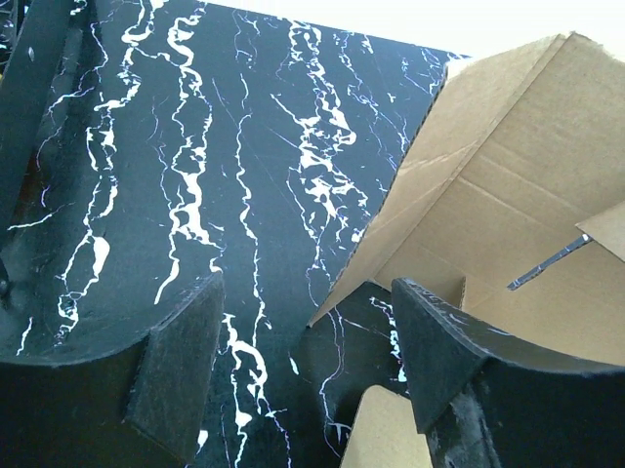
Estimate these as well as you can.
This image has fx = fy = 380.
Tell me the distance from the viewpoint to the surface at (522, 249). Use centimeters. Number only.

19.1

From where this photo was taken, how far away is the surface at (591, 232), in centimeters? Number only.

15.3

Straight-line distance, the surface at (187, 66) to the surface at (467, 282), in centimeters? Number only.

30.5

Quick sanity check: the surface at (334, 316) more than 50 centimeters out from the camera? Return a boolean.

false

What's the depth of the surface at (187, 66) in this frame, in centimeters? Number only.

35.0

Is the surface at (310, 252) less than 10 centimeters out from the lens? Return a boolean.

false

